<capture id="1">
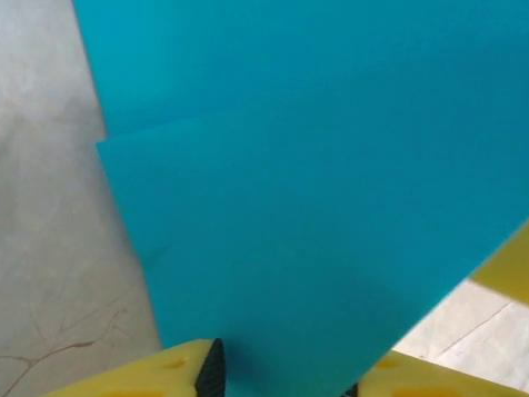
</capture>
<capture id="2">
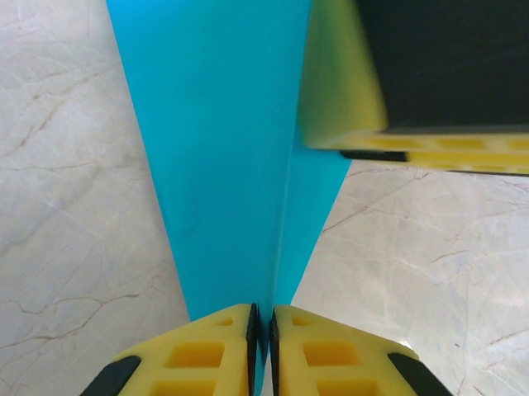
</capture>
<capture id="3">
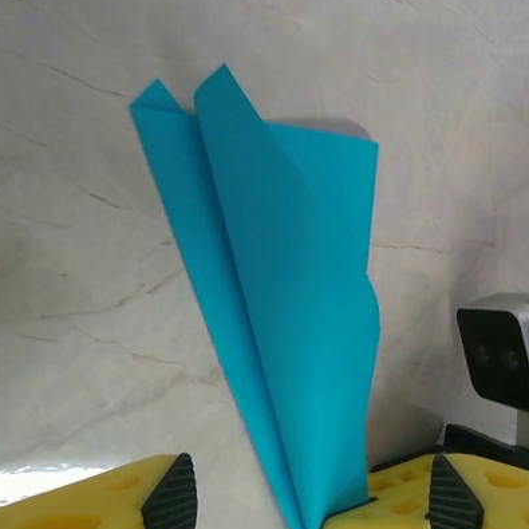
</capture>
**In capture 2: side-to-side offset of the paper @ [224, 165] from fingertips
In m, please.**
left 0.014 metres

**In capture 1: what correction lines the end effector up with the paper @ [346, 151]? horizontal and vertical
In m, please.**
right 0.010 metres and up 0.050 metres

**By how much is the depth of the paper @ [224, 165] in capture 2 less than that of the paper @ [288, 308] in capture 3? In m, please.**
0.025 metres

